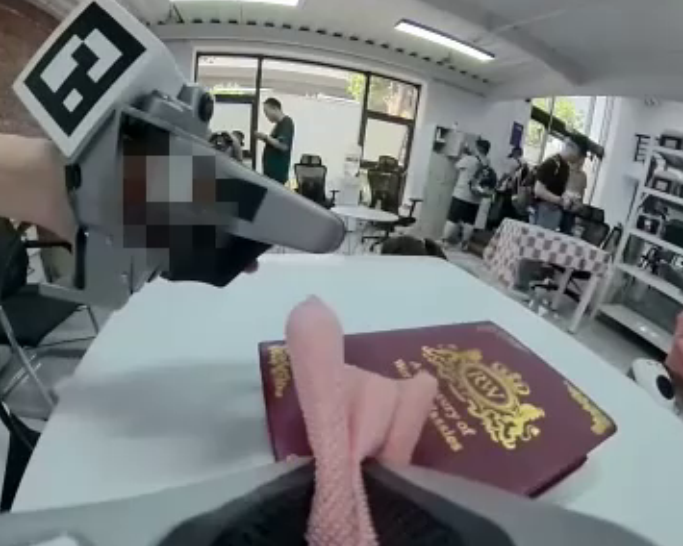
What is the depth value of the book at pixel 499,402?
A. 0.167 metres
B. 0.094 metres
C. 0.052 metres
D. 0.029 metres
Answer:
A.
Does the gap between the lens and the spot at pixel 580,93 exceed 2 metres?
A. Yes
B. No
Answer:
A.
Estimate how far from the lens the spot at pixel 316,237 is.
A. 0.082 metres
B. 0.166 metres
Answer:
B.
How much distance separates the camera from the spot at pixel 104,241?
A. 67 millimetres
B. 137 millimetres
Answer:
B.
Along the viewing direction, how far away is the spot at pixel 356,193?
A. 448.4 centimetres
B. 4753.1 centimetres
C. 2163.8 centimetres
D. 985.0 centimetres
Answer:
A.
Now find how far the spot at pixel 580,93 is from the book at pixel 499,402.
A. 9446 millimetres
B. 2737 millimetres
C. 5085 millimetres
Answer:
C.
